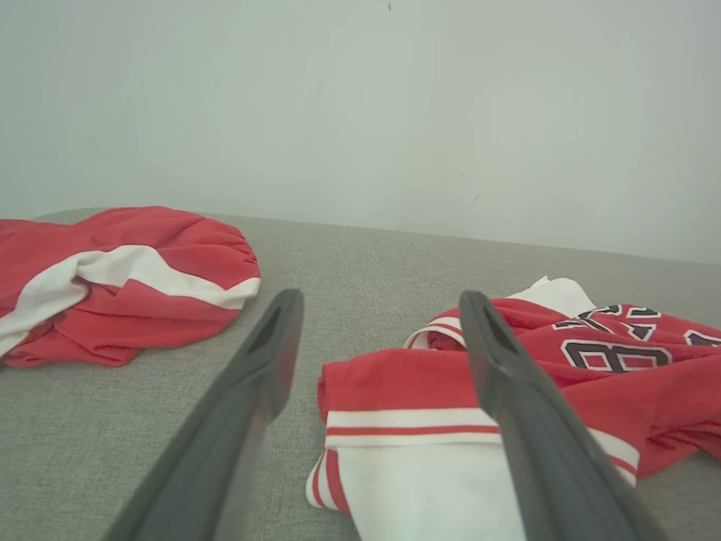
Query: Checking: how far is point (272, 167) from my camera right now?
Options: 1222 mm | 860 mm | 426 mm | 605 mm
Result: 605 mm
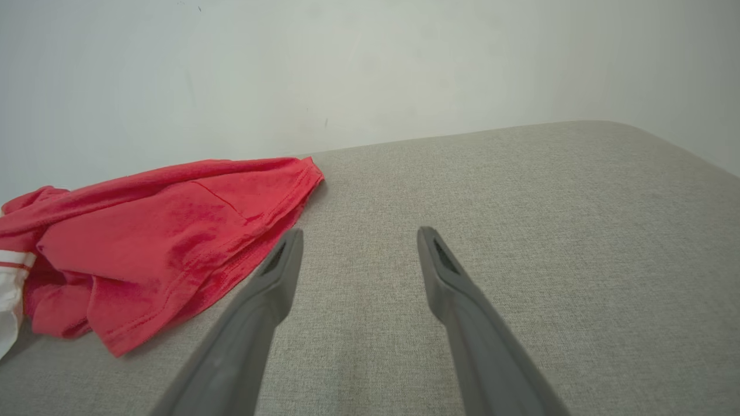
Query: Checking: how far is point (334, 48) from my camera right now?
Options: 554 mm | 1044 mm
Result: 554 mm
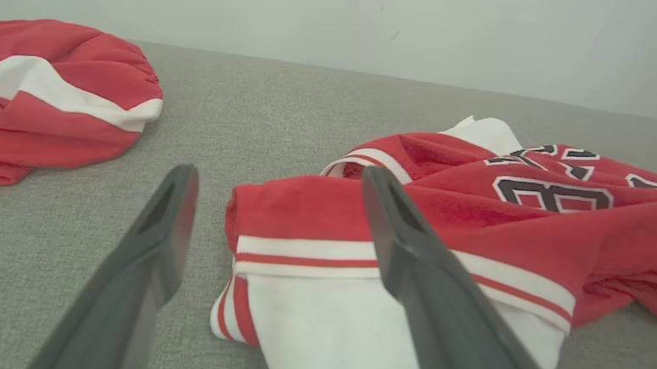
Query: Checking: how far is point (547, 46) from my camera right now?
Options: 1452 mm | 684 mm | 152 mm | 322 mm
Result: 684 mm
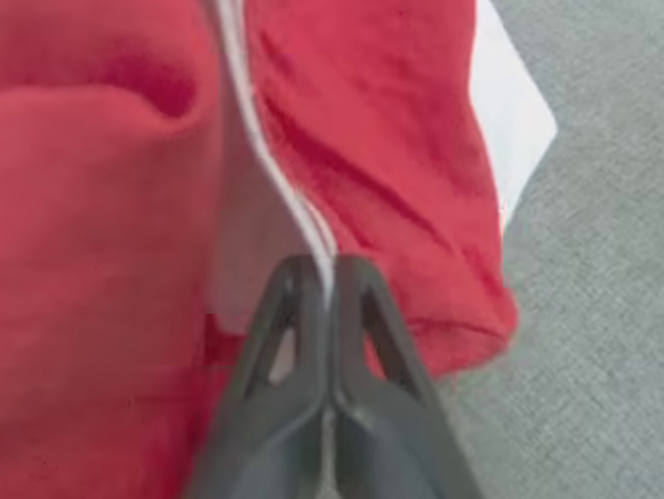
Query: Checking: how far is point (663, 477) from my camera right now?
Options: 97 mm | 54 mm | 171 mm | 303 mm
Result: 171 mm
